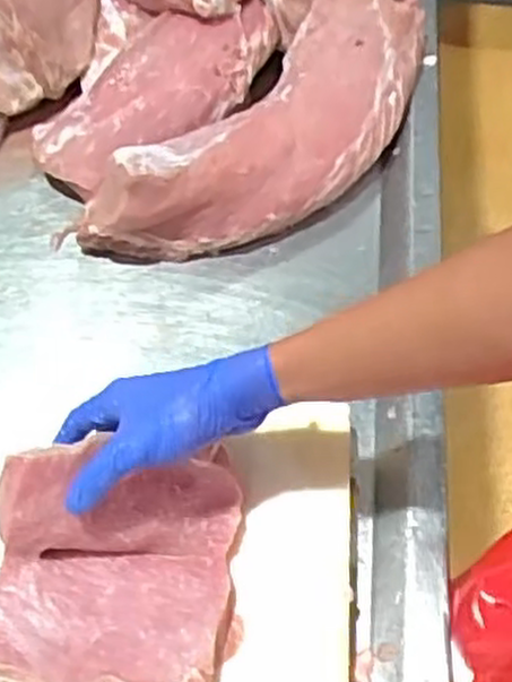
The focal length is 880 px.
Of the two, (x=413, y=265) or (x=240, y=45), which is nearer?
(x=413, y=265)

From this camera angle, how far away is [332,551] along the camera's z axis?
23.19 inches

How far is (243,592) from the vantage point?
0.579m

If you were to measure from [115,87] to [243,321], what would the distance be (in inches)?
10.02

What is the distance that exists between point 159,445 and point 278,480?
131mm

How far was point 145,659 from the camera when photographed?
1.766 feet

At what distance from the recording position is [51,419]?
69.1cm

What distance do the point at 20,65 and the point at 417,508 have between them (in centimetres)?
53.2

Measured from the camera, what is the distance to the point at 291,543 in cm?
59.2

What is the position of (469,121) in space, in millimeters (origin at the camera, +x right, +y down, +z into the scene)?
(435, -445, 1806)

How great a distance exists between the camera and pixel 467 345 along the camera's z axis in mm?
464

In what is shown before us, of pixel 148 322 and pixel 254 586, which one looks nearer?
pixel 254 586

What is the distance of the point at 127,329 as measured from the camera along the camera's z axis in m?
0.712

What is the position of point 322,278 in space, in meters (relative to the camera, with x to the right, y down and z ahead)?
(0.056, -0.052, 0.745)

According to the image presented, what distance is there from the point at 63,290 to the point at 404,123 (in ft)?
1.106

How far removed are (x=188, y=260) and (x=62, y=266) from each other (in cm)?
10.9

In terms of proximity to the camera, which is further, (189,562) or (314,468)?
(314,468)

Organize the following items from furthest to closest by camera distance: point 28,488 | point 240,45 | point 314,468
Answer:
point 240,45, point 314,468, point 28,488

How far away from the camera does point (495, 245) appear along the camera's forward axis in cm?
45.6

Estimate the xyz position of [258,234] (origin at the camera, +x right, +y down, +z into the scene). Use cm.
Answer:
(0.2, -9.0, 75.4)

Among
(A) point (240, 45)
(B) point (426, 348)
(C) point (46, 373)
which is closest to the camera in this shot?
(B) point (426, 348)

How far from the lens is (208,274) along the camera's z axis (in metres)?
0.749

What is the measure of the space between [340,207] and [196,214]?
0.441 ft
